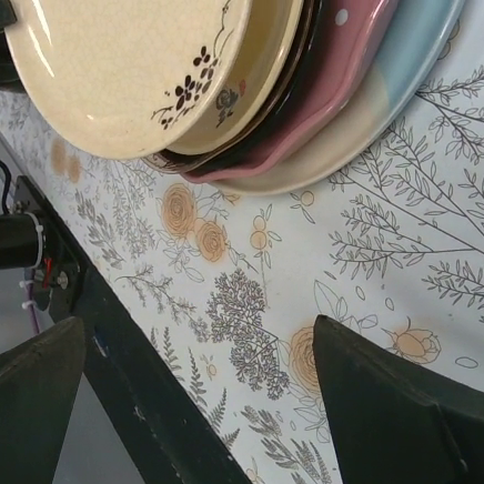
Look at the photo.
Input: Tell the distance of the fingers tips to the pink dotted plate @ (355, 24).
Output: 13.6 cm
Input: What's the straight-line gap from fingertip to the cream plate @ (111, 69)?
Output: 14.6 cm
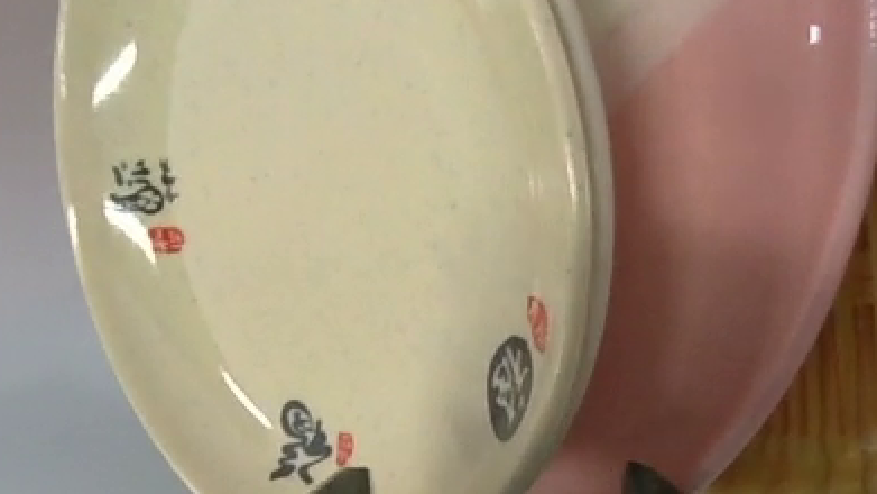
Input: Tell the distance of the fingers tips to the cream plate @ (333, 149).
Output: 7.4 cm
